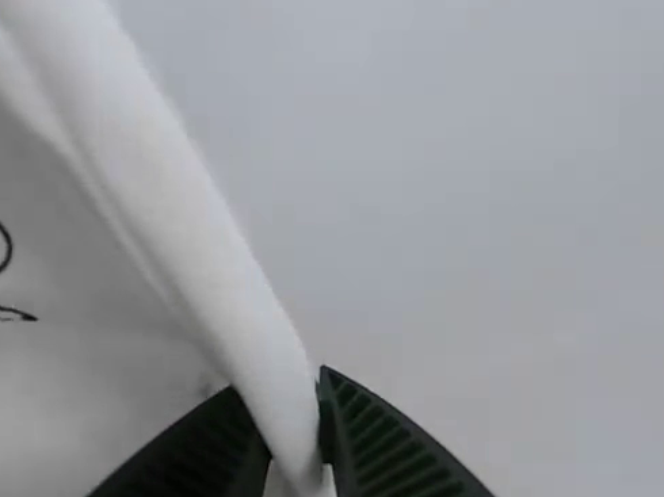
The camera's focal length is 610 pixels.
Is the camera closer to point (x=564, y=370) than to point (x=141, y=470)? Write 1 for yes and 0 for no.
0
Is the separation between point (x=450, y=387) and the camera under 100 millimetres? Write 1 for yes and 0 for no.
0
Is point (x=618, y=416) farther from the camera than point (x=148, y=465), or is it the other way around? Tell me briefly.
point (x=618, y=416)
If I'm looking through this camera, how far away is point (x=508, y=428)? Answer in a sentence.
It's 310 millimetres away.
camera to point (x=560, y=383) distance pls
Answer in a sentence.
It's 306 millimetres away.
